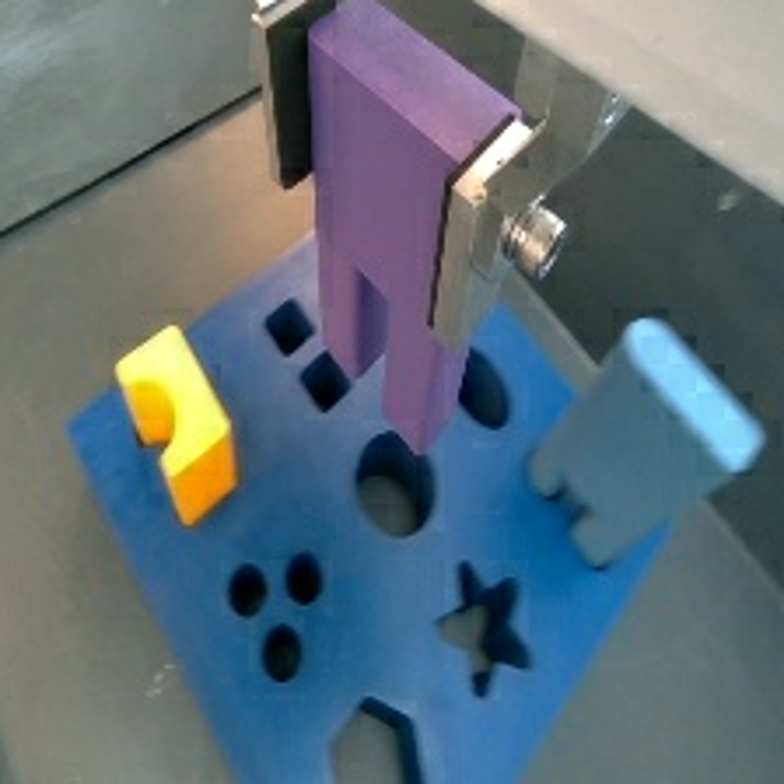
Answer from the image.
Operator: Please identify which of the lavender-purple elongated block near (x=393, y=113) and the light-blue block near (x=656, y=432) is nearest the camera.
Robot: lavender-purple elongated block
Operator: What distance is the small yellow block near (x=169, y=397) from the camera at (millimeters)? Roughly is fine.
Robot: 236
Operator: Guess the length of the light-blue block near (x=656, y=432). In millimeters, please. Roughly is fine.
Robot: 80
